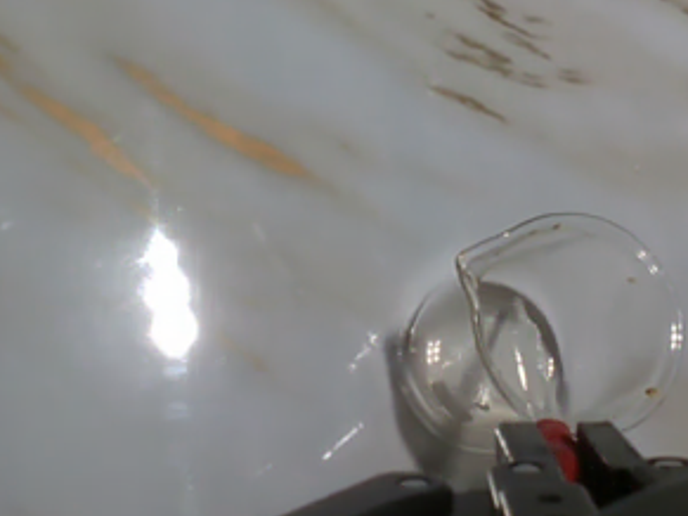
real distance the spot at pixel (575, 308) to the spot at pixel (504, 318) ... 1.0 inches.
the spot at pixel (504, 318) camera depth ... 13.5 inches.
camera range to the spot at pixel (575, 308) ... 13.8 inches.
